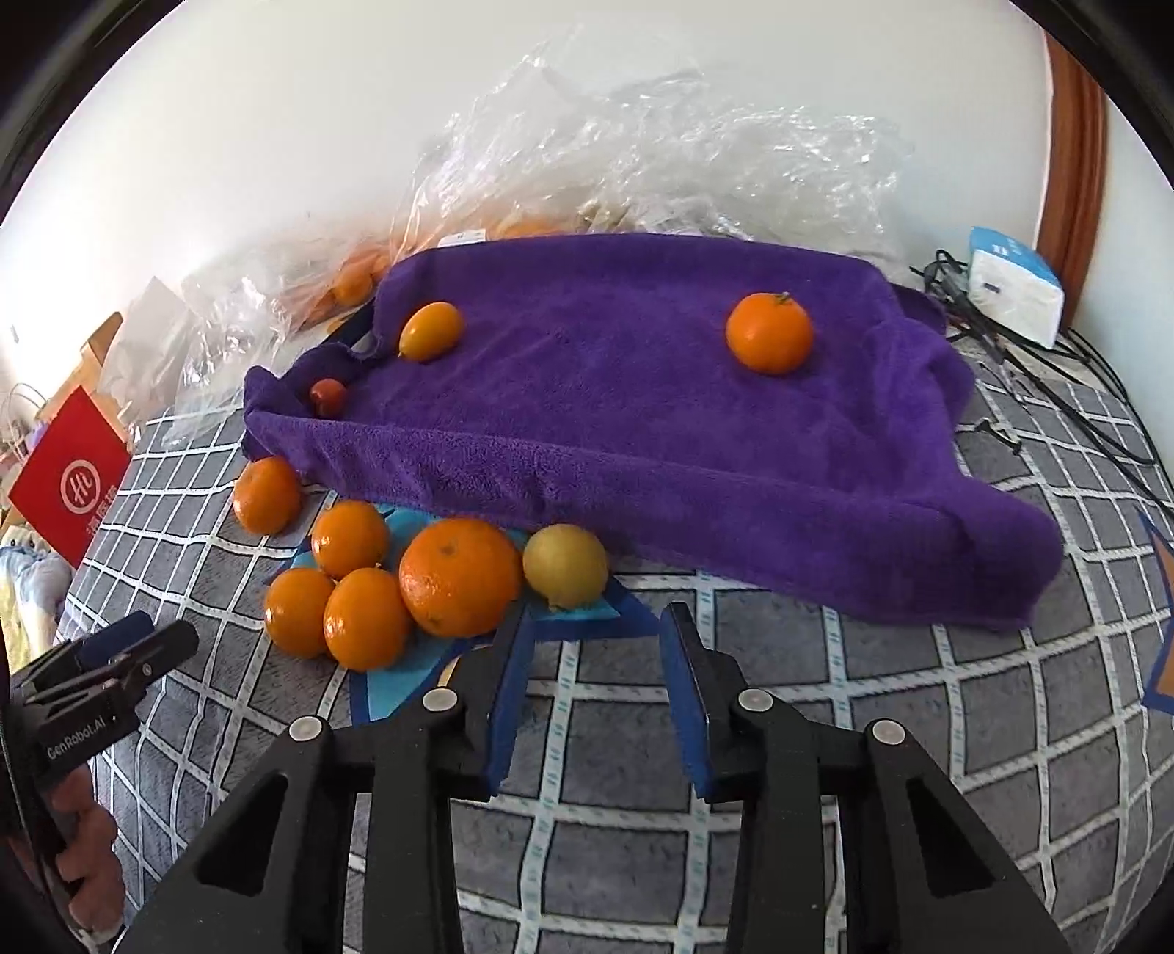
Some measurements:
Question: What's the actual width across the yellow fruit seen at (565, 565)? Give it in meters. Just the number.
Answer: 0.026

Question: The oval kumquat and the yellow fruit seen at (565, 565): which one is nearer to the camera?
Answer: yellow fruit

Question: Compare the purple towel with the small red fruit seen at (328, 396): which one is closer to the camera?
Answer: purple towel

